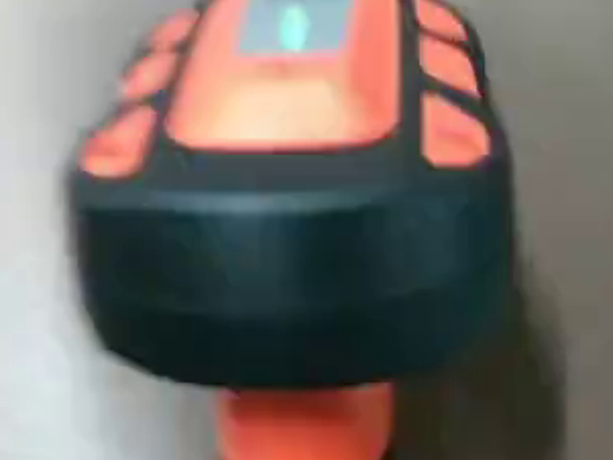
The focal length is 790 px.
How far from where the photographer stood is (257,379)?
10.3cm

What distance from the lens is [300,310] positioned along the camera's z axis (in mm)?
99

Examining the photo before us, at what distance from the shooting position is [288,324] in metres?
0.100

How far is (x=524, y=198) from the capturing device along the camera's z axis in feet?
0.644

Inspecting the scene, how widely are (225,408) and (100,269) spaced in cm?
3.5

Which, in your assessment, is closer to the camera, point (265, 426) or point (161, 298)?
point (161, 298)

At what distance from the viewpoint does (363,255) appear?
98 millimetres

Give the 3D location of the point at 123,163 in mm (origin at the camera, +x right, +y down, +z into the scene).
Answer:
(-25, -9, 110)

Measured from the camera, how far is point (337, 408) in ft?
0.404

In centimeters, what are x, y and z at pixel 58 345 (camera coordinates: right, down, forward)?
(-6.7, 3.1, 21.1)

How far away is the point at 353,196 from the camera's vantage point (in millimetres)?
98

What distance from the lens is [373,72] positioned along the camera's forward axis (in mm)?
120

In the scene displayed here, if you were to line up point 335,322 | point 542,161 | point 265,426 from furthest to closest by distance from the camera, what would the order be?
point 542,161, point 265,426, point 335,322

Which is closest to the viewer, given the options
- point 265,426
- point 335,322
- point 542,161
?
point 335,322

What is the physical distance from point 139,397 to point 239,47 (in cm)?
11.8

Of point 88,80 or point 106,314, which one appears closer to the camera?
point 106,314

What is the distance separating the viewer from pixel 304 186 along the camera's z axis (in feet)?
0.328

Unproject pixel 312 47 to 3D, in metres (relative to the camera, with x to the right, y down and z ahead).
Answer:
(0.001, -0.028, 0.123)

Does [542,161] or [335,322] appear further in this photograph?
[542,161]

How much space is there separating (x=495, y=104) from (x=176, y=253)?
116 millimetres

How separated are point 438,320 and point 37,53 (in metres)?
0.141

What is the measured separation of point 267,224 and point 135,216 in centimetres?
1.8

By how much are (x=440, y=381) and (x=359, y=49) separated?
108 millimetres
